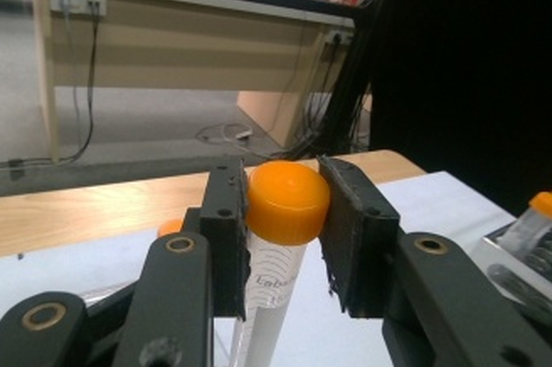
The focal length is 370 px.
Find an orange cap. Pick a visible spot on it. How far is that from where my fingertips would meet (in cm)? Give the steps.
Where the fingertips would meet: at (276, 204), depth ≈ 11.2 cm
Orange cap: at (286, 194), depth ≈ 8.8 cm
Ahead = object depth - fingertip depth = 8.8 - 11.2 = -2.4 cm
Right of the fingertips ≈ 0.0 cm
Down from the fingertips ≈ -0.4 cm
Distance = √(ahead² + right² + down²) = √((-2.4)² + 0.0² + (-0.4)²) = 2.4 cm
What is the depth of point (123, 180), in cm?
146.9
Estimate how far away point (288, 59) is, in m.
1.66
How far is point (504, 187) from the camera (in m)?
1.05
